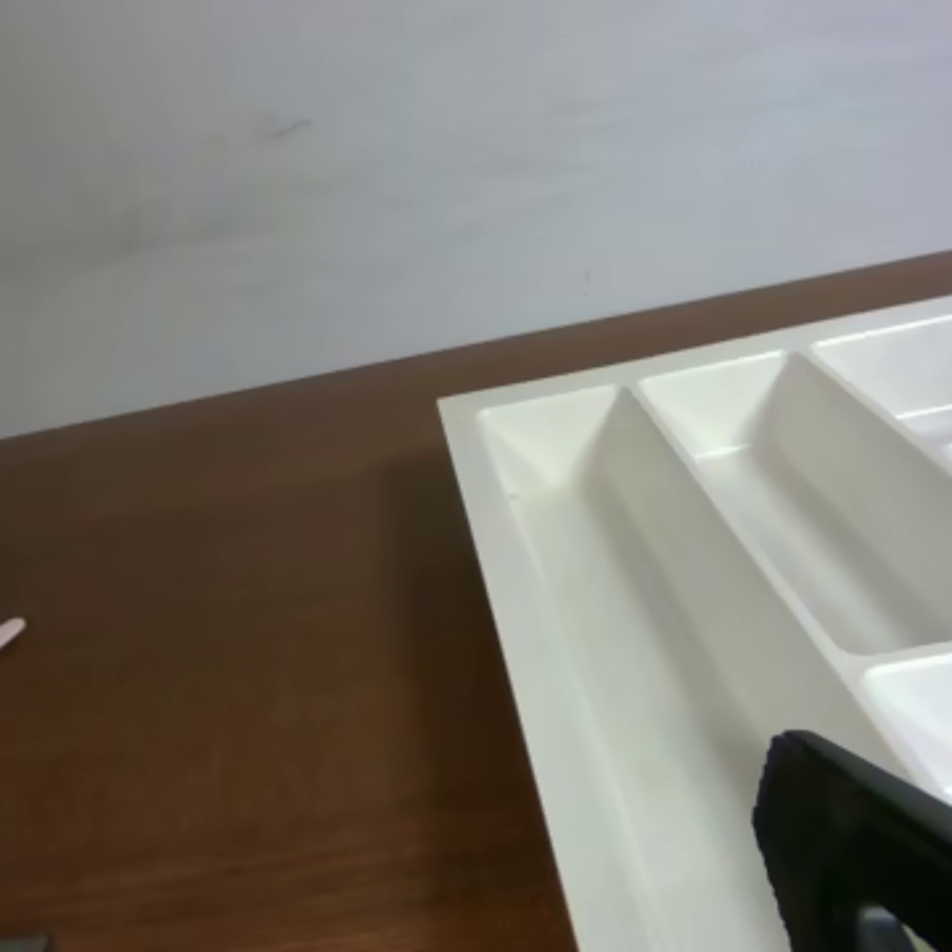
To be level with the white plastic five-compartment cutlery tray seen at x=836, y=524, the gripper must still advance 0.249 m.
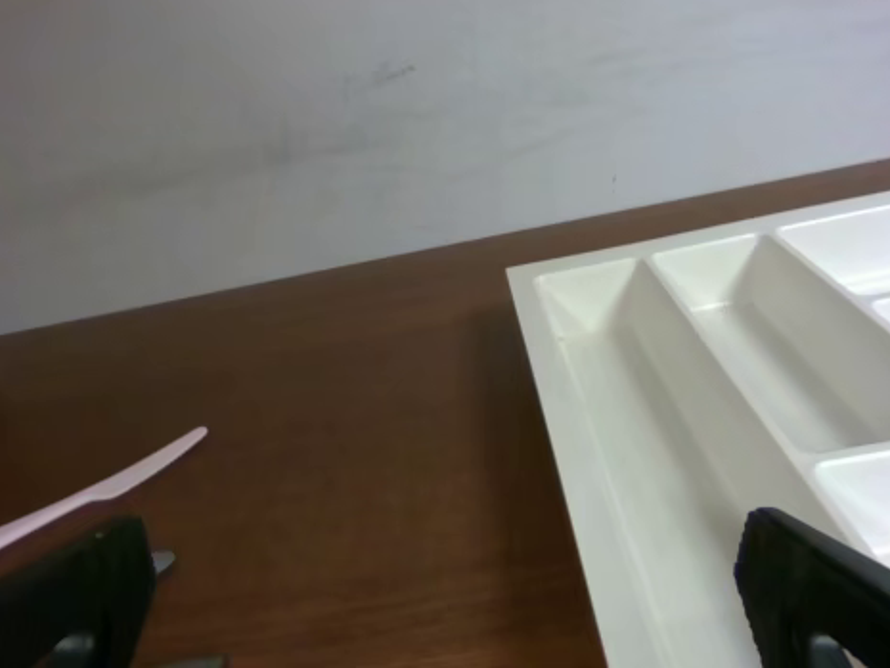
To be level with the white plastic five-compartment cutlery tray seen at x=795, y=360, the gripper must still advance 0.248 m.
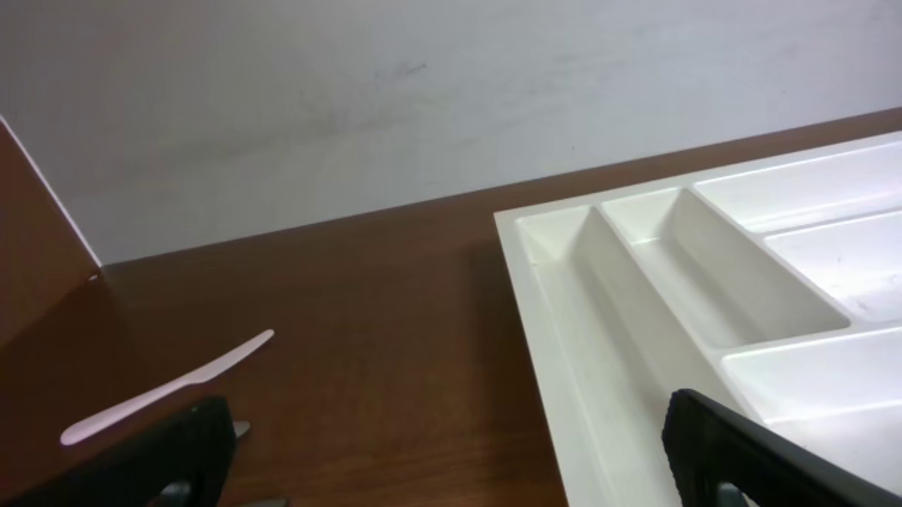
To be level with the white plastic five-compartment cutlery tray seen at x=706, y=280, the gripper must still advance 0.248 m.
